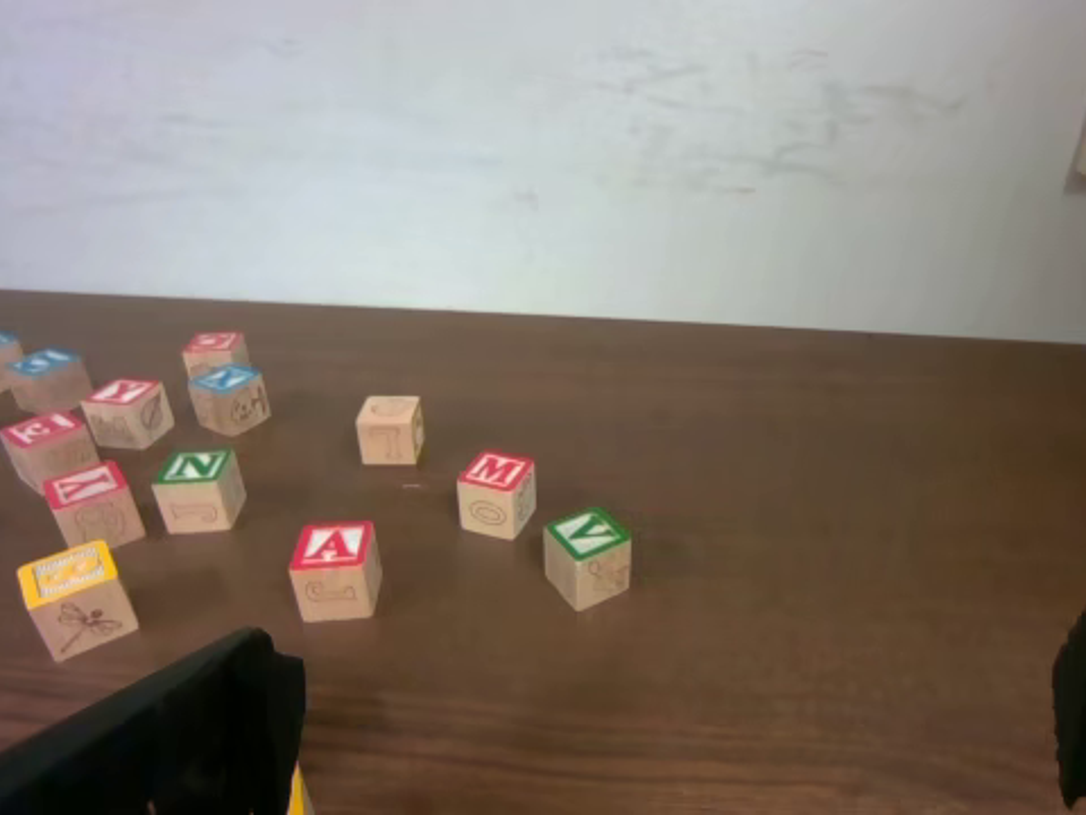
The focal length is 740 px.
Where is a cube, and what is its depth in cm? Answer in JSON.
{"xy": [75, 601], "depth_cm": 29.0}
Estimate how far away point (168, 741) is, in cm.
6.9
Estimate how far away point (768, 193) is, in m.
0.572
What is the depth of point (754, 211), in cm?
58.0
